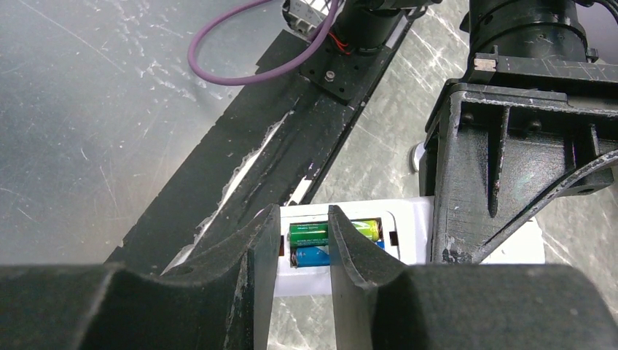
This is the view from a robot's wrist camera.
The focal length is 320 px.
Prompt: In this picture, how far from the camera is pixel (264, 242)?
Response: 10.4cm

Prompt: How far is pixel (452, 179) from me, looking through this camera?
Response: 14.5cm

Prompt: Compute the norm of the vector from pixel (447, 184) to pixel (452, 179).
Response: 0.5cm

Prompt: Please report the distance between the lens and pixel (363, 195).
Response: 33.8cm

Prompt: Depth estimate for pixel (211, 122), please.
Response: 32.4cm

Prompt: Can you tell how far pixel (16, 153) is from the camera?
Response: 27.6cm

